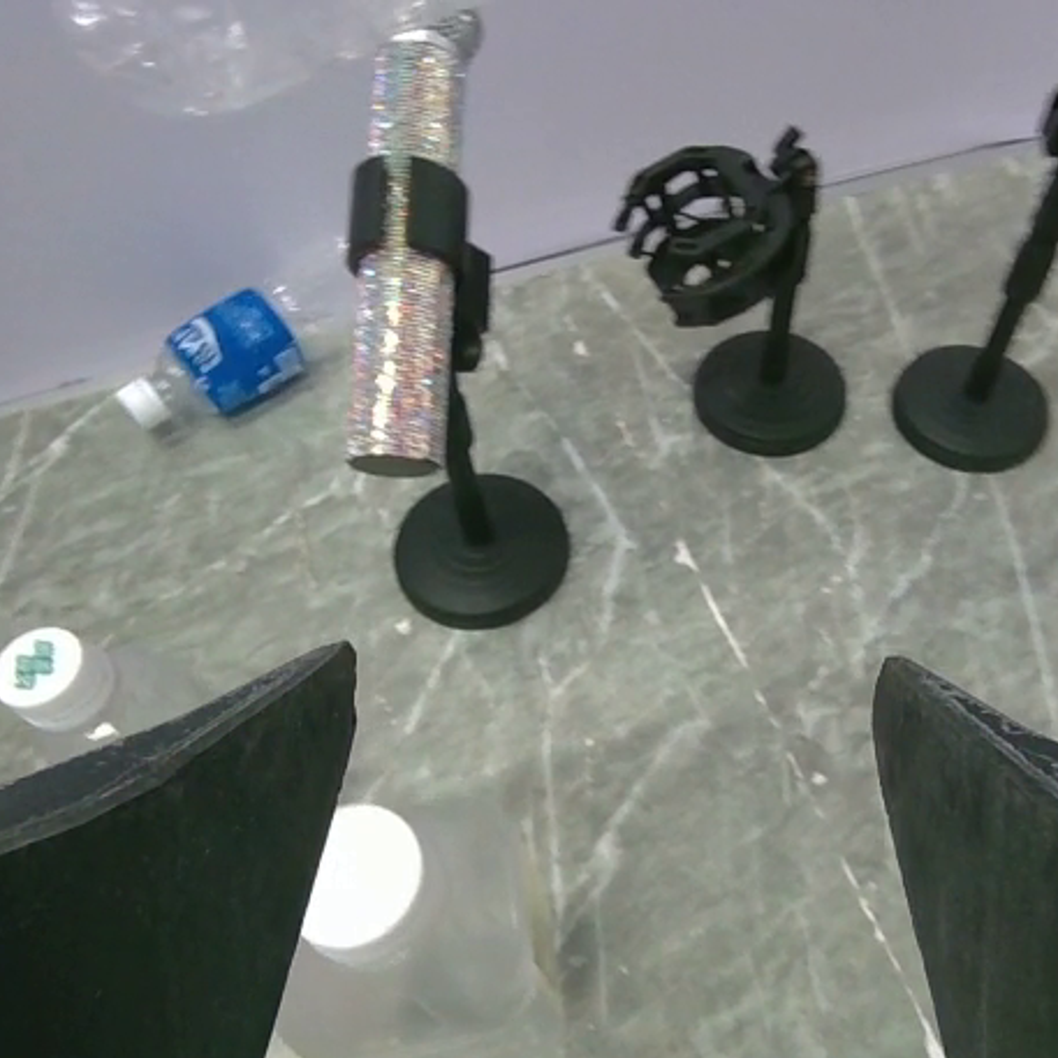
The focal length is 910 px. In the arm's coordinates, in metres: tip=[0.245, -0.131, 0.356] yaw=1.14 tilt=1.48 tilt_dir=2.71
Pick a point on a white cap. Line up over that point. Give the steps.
White cap: at (366, 880)
Going straight down, the gripper lands at: (620, 1003)
Error right in the image ~ -0.068 m
Error up in the image ~ -0.004 m
Image right, in the arm's axes = (cos(yaw), sin(yaw)) = (cos(1.14), sin(1.14)) = (0.418, 0.909)
Image up, in the arm's axes = (-sin(yaw), cos(yaw)) = (-0.909, 0.418)
Move = error right * image right + error up * image up = -0.068 * (0.418, 0.909) + (-0.004) * (-0.909, 0.418) = (-0.025, -0.063) m
Goal = tip + move = (0.245, -0.131) + (-0.025, -0.063) = (0.220, -0.194) m
Length of the move = sqrt((-0.025)**2 + (-0.063)**2) = 0.068 m
Lined up already (within 0.02 m)? 0.068 >= 0.02, so no
